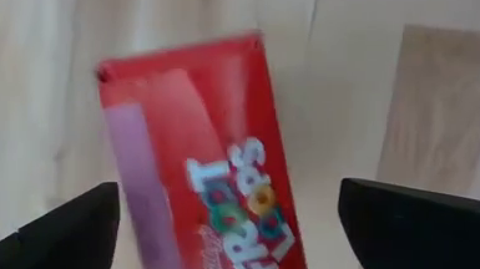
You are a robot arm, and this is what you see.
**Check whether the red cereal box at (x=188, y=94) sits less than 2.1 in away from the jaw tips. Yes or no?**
yes

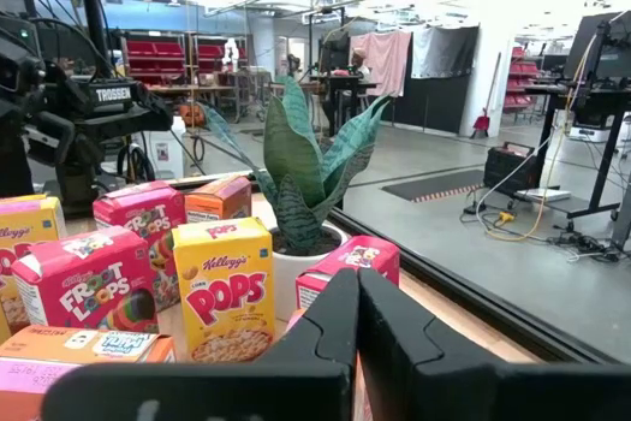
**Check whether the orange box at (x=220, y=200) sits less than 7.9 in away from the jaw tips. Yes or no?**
no

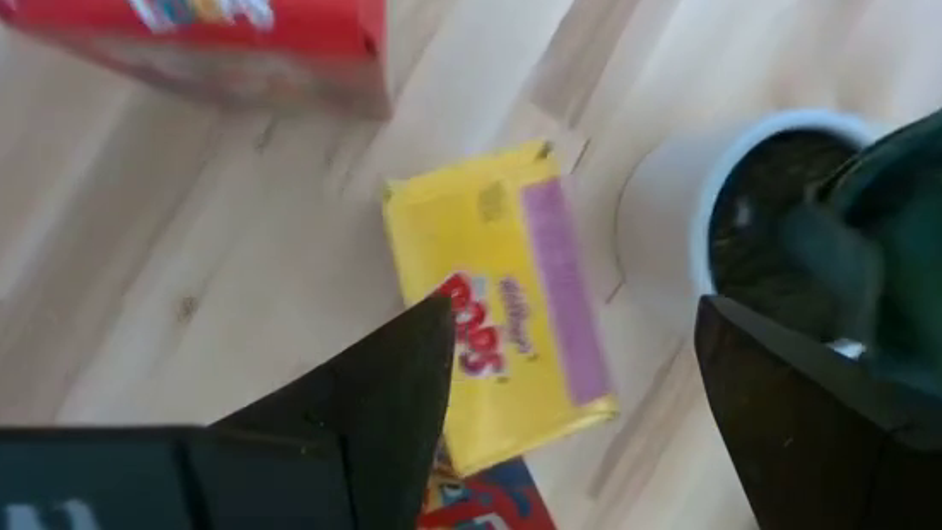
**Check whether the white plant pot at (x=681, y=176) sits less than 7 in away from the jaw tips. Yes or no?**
yes

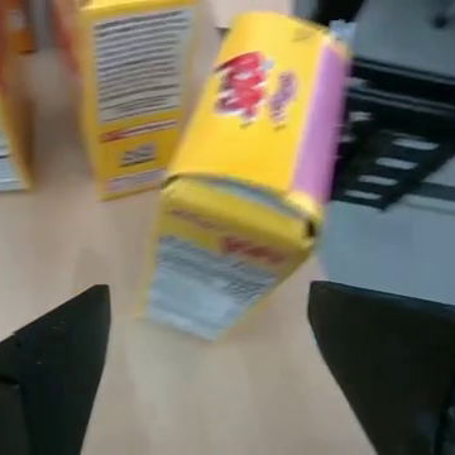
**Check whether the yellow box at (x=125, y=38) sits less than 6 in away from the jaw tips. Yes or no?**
yes

